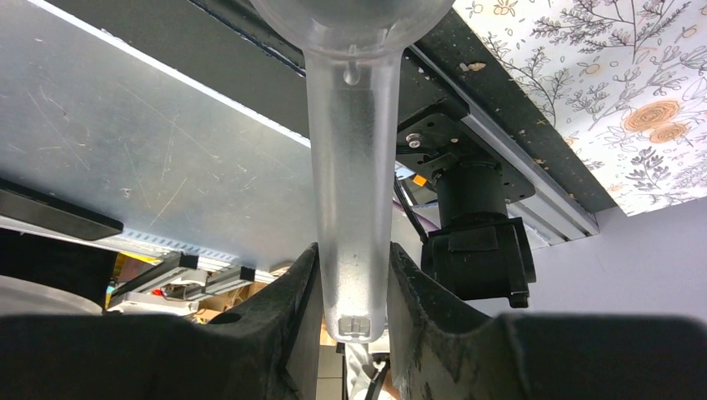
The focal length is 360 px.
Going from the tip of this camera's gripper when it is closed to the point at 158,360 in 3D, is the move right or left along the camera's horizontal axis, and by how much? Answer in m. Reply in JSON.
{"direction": "left", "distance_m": 0.018}

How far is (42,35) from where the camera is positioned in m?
0.227

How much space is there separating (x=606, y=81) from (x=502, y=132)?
0.095 meters

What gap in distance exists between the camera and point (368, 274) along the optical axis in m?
0.122

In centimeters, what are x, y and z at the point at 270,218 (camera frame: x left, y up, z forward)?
(11.5, -1.9, 48.1)

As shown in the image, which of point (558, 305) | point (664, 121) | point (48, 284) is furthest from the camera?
point (48, 284)

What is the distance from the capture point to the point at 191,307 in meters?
0.788

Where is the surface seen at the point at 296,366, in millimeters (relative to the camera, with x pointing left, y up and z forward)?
(14, -36, 80)

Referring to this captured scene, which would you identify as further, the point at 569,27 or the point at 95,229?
the point at 95,229

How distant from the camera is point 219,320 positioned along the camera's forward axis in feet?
0.237

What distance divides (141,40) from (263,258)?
444 mm

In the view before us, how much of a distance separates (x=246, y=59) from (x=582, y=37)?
22.6 cm

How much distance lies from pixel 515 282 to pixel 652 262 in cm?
37.3

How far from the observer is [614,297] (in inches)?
19.85

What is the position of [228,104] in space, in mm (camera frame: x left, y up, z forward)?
(102, 79, 285)

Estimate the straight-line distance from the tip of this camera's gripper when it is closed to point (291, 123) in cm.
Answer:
18.7

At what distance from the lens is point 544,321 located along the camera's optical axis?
0.033 metres

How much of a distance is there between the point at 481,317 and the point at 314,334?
56 millimetres

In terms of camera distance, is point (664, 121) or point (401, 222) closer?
point (664, 121)

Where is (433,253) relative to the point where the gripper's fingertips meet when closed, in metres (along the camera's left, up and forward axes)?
(-0.062, -0.021, 0.139)

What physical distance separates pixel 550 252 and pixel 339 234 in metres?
0.577

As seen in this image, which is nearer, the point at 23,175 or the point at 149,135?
the point at 149,135

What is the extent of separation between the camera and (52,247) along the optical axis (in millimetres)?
707

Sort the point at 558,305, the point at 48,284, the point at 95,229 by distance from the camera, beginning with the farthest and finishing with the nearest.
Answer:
the point at 48,284
the point at 558,305
the point at 95,229

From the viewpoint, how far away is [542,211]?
47.3 centimetres

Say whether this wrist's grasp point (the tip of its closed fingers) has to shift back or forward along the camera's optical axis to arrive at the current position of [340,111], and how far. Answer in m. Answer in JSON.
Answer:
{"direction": "back", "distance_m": 0.057}

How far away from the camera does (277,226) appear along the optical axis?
1.654 feet
